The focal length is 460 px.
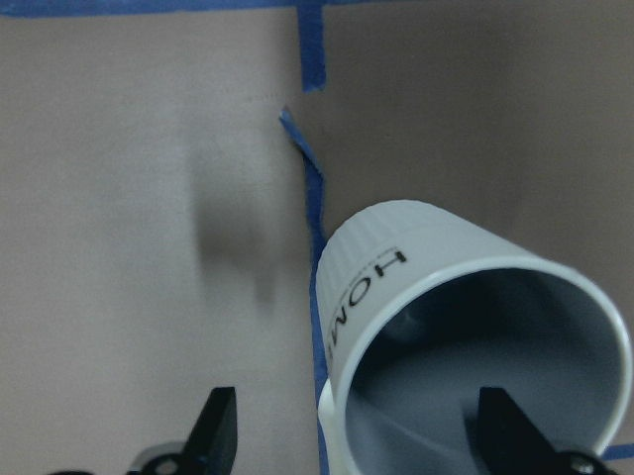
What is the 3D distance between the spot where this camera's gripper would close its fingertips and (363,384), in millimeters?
22

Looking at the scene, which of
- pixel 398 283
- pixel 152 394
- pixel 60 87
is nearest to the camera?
pixel 398 283

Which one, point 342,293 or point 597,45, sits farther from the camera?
point 597,45

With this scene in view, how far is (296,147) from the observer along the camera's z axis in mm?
195

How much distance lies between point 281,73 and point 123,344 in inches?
5.52

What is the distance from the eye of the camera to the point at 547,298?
14.6 cm

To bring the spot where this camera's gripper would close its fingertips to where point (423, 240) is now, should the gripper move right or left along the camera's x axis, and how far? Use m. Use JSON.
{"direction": "right", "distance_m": 0.018}

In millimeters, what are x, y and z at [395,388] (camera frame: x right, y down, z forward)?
(31, 62, 190)

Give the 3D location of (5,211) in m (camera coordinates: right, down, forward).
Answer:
(-0.130, -0.012, 0.190)

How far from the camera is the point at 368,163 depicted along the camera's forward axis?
199mm

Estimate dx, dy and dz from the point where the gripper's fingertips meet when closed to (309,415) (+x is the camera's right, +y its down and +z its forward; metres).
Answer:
(-0.017, 0.031, 0.070)

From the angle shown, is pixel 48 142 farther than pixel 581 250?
No

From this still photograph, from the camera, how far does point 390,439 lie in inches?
6.15

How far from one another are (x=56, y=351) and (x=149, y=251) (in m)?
0.065

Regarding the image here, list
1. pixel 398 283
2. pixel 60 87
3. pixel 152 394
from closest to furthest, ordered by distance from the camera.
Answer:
1. pixel 398 283
2. pixel 60 87
3. pixel 152 394

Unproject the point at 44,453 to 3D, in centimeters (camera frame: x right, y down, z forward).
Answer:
(-13.4, 10.5, 22.2)

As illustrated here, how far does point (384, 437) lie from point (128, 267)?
0.419ft

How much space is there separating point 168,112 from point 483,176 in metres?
0.138

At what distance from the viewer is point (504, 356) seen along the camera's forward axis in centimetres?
17.4

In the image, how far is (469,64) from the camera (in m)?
0.192

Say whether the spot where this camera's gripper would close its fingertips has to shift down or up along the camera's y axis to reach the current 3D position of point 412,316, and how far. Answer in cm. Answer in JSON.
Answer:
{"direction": "up", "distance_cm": 2.2}

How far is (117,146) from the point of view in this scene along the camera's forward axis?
0.187m

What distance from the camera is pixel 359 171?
200mm

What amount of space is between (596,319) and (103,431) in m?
0.217

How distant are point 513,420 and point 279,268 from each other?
11.5 centimetres

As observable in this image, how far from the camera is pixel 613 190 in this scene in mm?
214

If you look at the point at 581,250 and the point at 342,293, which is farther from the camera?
the point at 581,250
